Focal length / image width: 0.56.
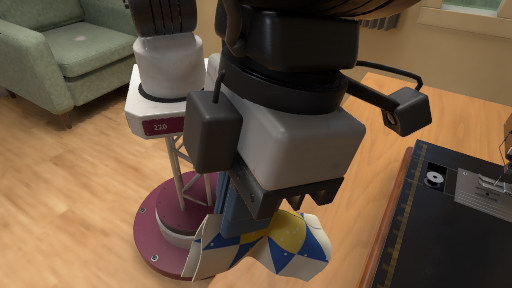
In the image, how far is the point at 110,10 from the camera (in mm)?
2013

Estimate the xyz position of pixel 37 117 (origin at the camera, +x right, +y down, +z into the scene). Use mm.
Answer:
(-1457, -177, 1949)

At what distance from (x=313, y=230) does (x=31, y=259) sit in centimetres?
137.5

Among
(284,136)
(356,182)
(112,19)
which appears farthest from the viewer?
(112,19)

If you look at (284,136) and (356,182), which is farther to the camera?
(356,182)

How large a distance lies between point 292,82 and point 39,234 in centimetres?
153.7

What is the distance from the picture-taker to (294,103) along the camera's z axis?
0.13 meters

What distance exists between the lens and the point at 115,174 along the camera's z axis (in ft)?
5.08

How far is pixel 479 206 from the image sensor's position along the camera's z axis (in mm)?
355

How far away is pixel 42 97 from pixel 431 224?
194.9 cm

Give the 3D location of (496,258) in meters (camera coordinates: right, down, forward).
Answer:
(0.249, 0.119, 0.303)

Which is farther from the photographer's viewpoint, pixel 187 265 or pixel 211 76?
pixel 187 265

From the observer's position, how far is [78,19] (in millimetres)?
2131

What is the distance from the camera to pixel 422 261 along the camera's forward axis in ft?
0.98

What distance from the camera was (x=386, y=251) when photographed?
308 millimetres

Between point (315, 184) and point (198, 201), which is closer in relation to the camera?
point (315, 184)

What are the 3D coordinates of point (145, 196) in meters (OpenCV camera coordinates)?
(-0.543, 0.258, 1.436)

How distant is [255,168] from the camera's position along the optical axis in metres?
0.14

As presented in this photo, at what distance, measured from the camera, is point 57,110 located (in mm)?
1690

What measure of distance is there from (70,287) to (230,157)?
1.27 meters

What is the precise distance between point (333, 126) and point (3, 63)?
7.205 feet

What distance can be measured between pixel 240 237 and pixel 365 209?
27.9 centimetres

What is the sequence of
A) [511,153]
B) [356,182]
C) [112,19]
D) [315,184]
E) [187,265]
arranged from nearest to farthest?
[315,184] → [187,265] → [511,153] → [356,182] → [112,19]
